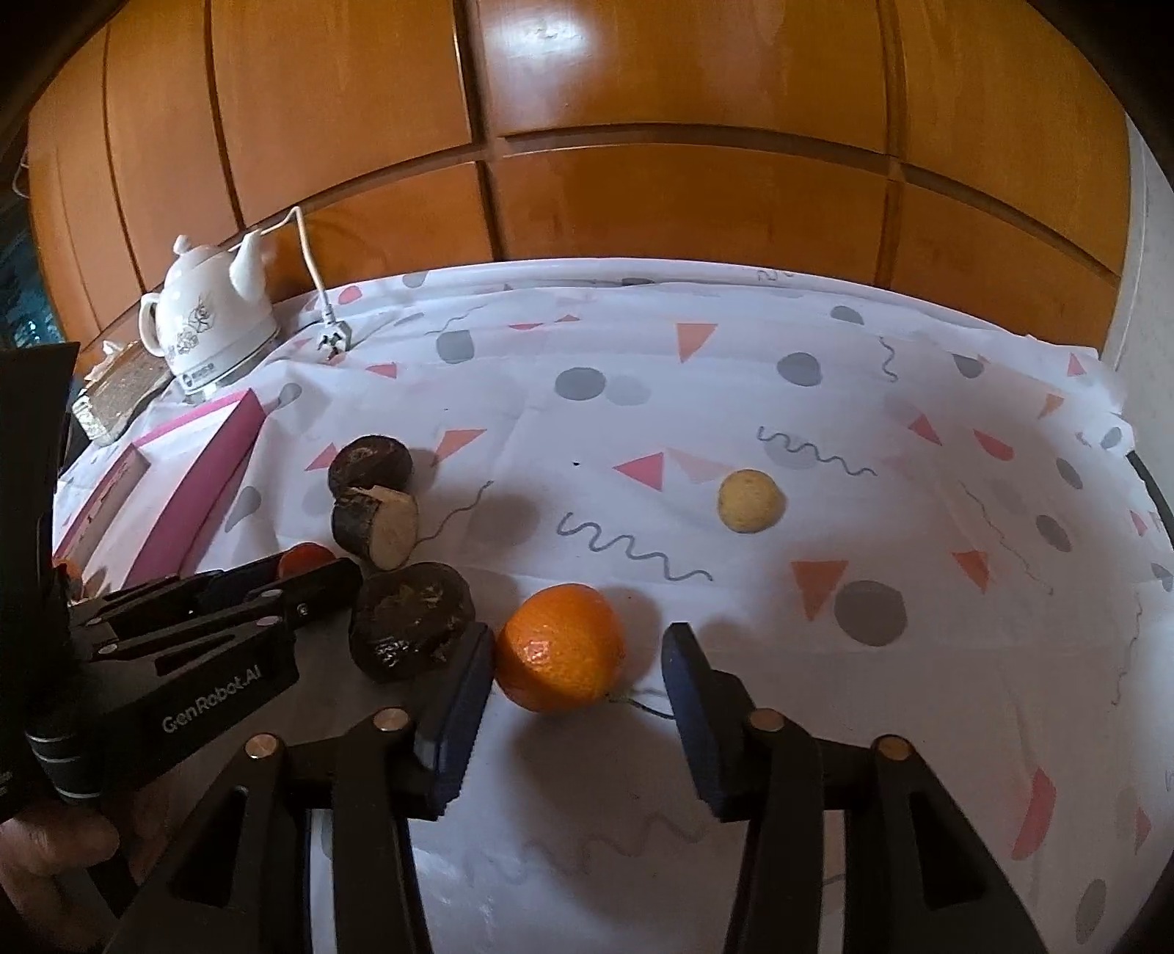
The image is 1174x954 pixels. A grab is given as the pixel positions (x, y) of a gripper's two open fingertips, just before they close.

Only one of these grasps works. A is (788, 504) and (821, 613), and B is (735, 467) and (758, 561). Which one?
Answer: B

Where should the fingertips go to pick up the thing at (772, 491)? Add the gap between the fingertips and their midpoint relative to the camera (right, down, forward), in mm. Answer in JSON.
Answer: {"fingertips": [[710, 524], [781, 494]], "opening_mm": 40, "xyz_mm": [72, -1, 182]}

